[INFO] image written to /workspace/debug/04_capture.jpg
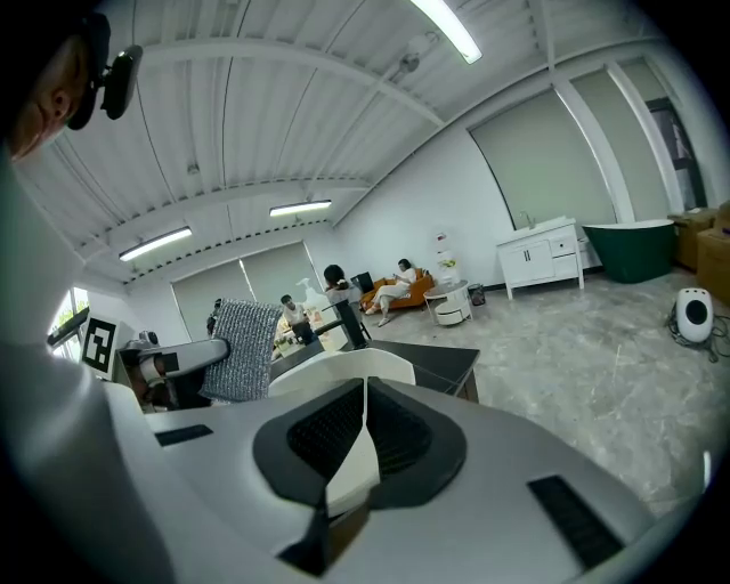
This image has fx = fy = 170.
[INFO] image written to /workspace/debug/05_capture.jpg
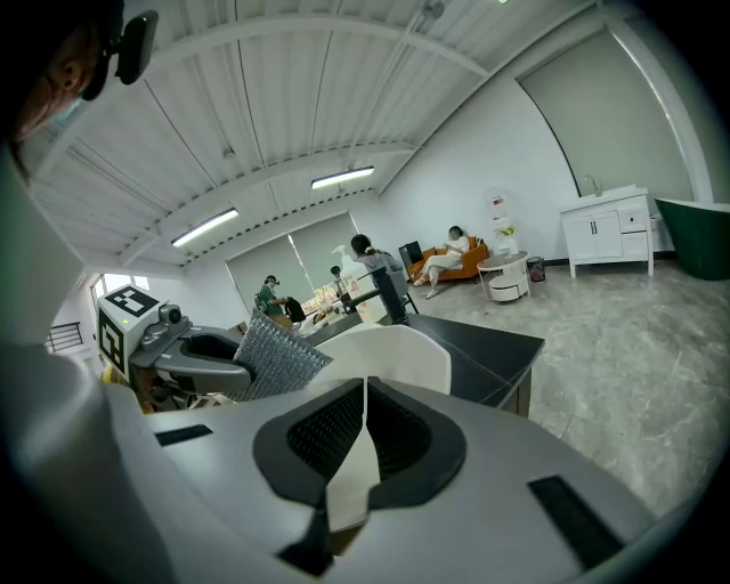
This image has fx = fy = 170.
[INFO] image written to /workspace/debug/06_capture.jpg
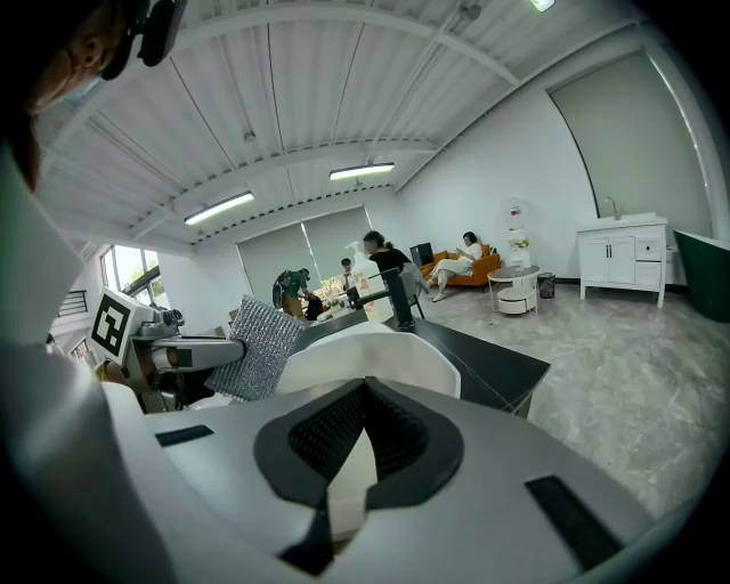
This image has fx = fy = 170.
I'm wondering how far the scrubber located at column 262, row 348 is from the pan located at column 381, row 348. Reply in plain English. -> About 19 centimetres apart.
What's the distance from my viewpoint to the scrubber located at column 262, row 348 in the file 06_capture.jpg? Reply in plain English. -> 19 centimetres.
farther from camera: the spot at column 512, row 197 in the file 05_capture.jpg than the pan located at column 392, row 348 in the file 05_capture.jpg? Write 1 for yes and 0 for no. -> 1
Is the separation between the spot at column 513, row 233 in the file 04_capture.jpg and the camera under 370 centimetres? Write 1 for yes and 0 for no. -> 1
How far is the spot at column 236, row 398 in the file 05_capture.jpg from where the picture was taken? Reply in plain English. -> It's roughly 15 centimetres from the lens.
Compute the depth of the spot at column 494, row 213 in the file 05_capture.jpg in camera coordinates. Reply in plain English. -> Maybe 207 centimetres.
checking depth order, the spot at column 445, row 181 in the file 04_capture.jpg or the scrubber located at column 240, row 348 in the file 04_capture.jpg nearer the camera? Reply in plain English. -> The scrubber located at column 240, row 348 in the file 04_capture.jpg is nearer.
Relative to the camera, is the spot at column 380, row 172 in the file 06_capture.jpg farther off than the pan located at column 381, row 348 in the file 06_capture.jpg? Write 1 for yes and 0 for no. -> 1
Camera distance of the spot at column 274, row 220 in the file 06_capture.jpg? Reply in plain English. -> That's 377 centimetres.
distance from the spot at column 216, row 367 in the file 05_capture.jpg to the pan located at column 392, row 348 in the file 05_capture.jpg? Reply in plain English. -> ~24 centimetres
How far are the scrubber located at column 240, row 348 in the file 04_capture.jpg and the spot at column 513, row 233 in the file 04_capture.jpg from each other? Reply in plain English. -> Roughly 301 centimetres in a straight line.
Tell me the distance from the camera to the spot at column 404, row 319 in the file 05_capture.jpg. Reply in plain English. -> The depth is 53 centimetres.
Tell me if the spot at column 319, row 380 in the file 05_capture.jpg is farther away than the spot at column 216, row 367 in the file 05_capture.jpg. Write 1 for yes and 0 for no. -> 1
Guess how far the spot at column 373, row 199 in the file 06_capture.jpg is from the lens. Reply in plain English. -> It's about 441 centimetres away.
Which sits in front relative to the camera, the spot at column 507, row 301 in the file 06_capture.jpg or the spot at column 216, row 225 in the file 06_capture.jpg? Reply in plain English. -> The spot at column 507, row 301 in the file 06_capture.jpg is in front.
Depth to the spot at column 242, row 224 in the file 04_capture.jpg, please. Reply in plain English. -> That's 296 centimetres.
